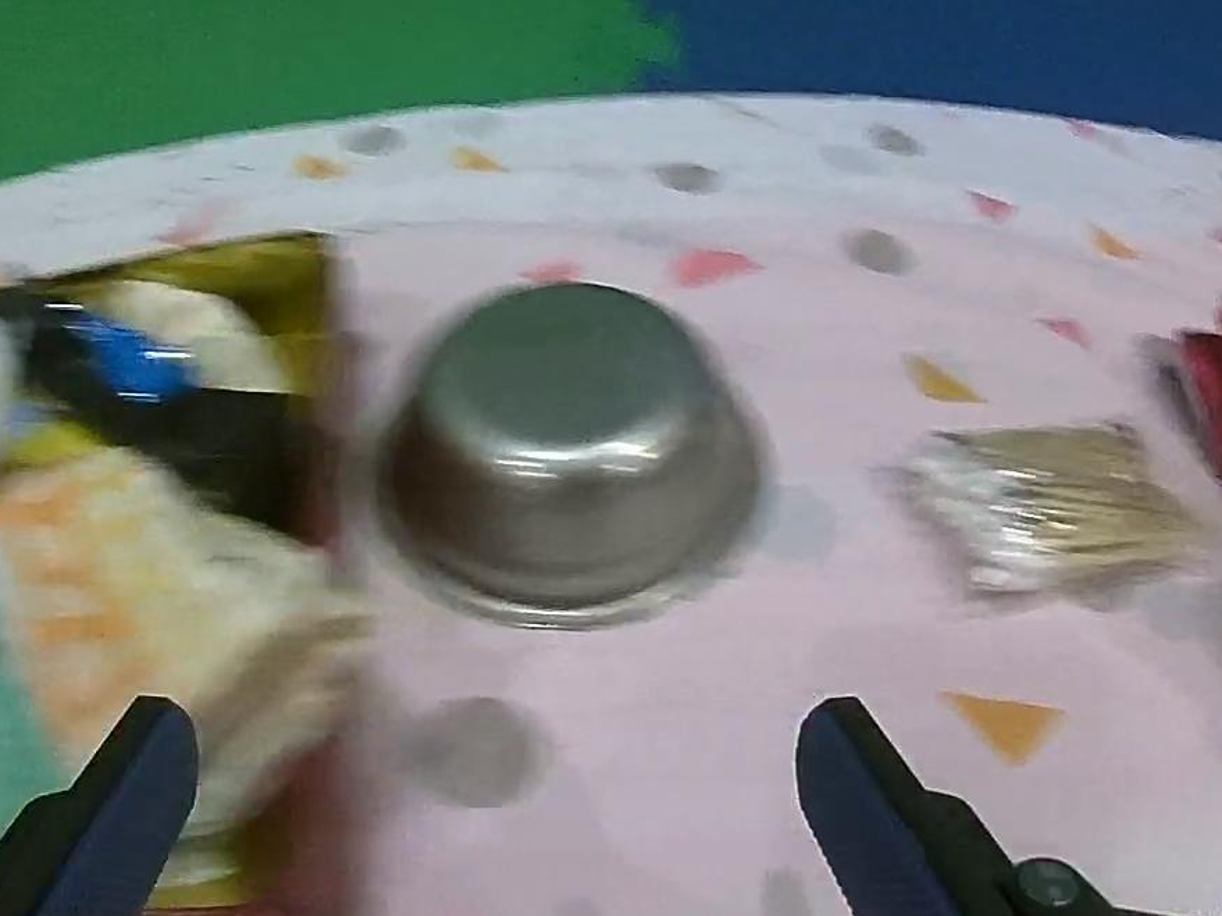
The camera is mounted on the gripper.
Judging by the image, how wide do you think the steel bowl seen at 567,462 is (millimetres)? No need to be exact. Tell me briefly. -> It measures about 107 mm.
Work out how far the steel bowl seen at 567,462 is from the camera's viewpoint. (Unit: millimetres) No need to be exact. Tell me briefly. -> About 228 mm from the camera.
